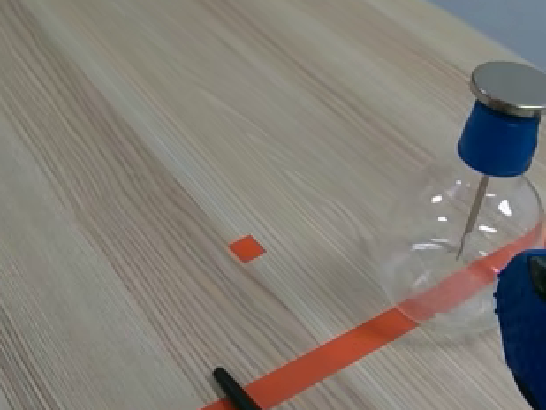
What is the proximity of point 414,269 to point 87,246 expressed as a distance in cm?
21.2

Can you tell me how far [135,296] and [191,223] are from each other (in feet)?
0.241

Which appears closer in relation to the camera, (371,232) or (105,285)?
(105,285)

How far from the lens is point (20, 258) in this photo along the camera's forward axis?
1.466ft

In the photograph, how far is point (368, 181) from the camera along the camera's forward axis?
532 mm

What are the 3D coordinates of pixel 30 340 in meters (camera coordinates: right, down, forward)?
(-0.139, 0.078, 0.400)

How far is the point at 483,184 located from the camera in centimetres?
37.2

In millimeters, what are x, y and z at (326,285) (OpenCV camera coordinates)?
(35, 53, 447)

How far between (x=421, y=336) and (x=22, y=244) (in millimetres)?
263

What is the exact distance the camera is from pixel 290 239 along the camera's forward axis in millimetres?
478

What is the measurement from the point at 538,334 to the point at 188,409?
298 mm

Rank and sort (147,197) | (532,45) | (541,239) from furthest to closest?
(532,45) > (147,197) > (541,239)

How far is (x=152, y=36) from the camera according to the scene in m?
0.672

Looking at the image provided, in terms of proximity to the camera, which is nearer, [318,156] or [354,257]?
[354,257]

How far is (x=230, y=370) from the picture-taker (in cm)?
39.3

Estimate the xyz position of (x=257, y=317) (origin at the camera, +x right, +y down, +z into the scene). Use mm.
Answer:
(-10, 69, 424)

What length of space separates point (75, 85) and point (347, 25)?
0.282 m

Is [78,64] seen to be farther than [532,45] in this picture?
No

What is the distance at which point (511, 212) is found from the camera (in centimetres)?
37.5

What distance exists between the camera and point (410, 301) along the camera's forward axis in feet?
1.368

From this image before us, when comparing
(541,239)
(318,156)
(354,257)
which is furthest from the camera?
(318,156)

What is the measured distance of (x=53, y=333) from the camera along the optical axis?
0.405 meters

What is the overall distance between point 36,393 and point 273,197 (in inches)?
8.48
